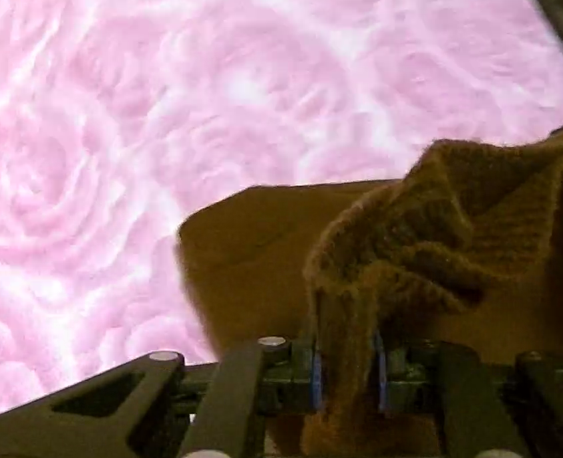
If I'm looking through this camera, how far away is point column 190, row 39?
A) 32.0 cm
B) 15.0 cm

A)

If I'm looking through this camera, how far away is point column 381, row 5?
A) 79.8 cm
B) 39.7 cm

B)

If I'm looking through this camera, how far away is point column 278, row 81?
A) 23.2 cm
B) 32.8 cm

B)

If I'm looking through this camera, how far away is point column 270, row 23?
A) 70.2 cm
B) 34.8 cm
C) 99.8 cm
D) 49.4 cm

B)

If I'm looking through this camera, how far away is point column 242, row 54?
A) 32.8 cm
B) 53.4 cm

A)

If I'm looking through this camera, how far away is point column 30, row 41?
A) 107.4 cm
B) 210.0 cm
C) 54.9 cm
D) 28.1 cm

D)

